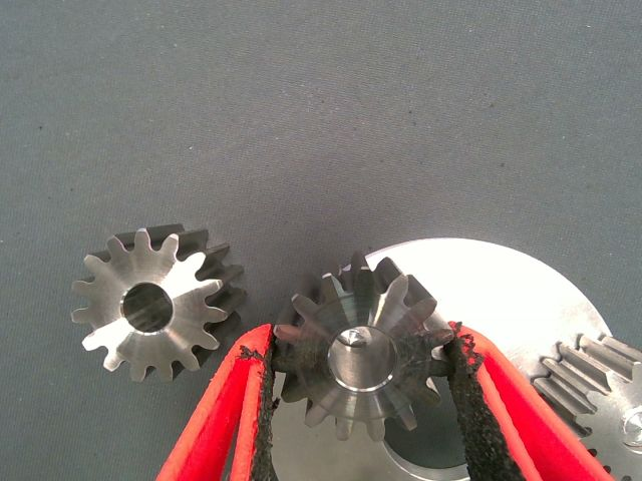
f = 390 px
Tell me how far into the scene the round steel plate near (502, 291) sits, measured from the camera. The depth is 0.138 metres.
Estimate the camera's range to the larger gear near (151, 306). Estimated at 0.130 metres.
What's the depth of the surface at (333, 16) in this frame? The depth is 0.139 metres.
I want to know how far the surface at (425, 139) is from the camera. The camera is 0.142 metres from the surface at (425, 139).
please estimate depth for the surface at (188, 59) I'd say 0.141 metres.
